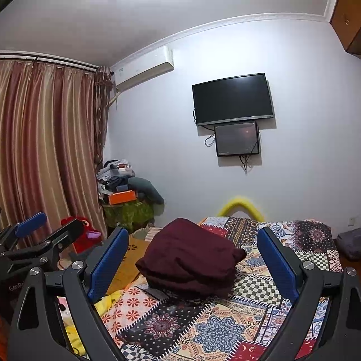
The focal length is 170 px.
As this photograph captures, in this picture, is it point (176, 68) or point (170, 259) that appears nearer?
point (170, 259)

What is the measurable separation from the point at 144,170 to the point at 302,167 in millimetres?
1707

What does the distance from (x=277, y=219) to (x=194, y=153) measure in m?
1.05

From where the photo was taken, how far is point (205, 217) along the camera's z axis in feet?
5.80

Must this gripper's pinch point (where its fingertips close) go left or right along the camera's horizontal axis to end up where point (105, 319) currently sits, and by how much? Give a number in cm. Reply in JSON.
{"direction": "left", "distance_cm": 24.9}

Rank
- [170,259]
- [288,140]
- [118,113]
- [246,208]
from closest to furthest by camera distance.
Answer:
[170,259]
[288,140]
[246,208]
[118,113]

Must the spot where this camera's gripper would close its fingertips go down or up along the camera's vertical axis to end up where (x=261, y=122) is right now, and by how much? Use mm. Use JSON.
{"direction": "up", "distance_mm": 569}

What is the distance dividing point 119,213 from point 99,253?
5.683ft

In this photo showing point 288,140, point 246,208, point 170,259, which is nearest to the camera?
point 170,259

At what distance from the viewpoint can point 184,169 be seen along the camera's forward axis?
1.78 m

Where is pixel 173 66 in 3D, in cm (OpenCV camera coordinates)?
(-9.6, -128.7, 162.5)

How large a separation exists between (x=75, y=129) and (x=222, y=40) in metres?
1.89

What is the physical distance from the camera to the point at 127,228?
5.437ft

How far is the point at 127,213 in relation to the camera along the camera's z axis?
1.65 metres

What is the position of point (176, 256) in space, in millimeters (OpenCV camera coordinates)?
(-12, 210, 440)

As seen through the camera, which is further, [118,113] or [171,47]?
[118,113]

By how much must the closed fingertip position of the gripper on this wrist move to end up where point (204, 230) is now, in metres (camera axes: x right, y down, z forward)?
(0.078, 0.142, 0.478)

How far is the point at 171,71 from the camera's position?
1.65 m

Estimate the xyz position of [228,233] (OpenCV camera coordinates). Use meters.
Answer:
(0.240, 0.269, 0.811)

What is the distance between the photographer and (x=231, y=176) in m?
1.57

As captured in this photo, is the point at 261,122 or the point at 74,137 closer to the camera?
the point at 261,122

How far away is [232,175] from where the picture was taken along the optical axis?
1.56m

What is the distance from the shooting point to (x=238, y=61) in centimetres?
130.9

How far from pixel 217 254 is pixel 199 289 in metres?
0.12

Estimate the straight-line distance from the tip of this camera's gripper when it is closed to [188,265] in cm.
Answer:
34.6

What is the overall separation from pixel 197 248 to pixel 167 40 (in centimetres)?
220.4

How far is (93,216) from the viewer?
5.609ft
